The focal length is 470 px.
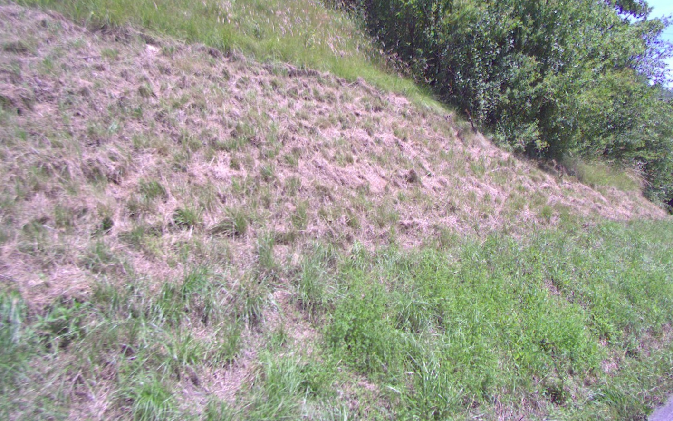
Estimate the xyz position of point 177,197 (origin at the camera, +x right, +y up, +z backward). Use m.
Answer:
(-1.21, 0.10, -3.64)

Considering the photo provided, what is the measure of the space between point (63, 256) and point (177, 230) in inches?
29.1

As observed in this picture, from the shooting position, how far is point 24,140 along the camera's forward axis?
3.45 metres

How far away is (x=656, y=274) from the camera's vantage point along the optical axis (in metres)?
5.94

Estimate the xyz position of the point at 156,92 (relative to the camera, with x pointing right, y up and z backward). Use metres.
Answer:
(-1.87, 1.19, -4.93)

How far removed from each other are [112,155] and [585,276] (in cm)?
480

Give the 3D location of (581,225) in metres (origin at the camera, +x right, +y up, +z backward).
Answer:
(3.51, -0.21, -6.72)

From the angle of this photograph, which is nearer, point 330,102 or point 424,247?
point 424,247

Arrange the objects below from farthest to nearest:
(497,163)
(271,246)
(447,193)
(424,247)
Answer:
(497,163) > (447,193) > (424,247) > (271,246)

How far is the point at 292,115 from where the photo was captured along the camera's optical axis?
578cm

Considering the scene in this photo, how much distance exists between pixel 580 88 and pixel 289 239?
9.05m

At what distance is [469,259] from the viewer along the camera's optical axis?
4429 mm

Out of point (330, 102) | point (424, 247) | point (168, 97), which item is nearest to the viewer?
point (424, 247)

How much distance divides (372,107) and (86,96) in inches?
171

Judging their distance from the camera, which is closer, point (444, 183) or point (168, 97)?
point (168, 97)

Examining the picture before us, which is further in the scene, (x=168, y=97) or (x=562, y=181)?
(x=562, y=181)

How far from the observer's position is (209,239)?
11.0 ft

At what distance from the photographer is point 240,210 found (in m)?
3.64

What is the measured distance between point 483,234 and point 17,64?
187 inches

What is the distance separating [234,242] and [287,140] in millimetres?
2025

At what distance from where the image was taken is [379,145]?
6309 mm

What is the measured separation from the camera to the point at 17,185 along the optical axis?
3147 mm

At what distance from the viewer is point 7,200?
293cm
